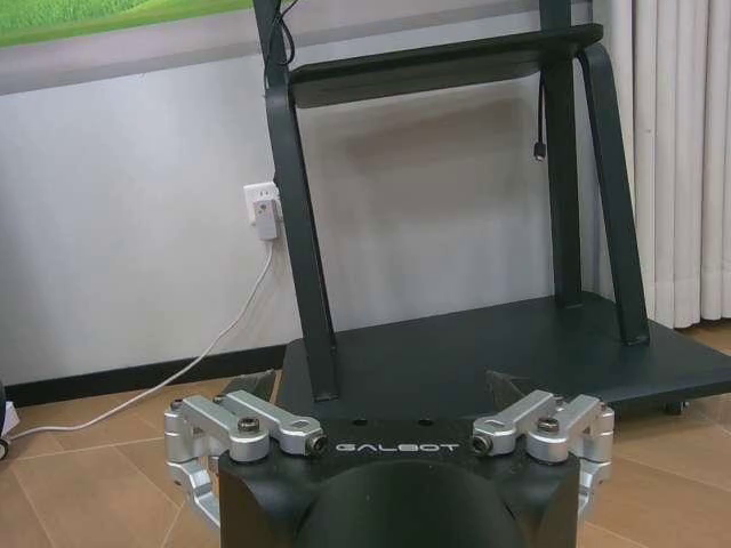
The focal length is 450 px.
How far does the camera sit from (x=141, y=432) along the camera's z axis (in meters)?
0.883

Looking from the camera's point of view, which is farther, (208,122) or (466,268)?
(466,268)

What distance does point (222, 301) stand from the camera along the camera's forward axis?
40.79 inches

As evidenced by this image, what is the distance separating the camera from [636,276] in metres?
0.736

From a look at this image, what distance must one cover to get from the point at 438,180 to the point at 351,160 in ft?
0.641

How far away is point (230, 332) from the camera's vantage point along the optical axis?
1057mm

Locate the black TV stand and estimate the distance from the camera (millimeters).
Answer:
[491, 354], 795 millimeters

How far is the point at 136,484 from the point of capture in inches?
28.47

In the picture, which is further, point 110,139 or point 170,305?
point 170,305

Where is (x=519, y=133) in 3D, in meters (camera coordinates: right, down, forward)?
(0.346, -0.313, 0.967)

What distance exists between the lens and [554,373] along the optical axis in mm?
699

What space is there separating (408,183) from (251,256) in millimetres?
385

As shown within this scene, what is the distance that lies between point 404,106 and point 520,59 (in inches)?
10.61

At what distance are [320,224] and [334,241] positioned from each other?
0.049m

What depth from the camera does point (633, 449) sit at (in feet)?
2.082

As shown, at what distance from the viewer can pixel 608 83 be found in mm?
716

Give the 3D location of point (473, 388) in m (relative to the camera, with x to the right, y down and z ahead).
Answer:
(0.176, 0.173, 0.694)

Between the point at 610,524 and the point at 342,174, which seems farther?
the point at 342,174
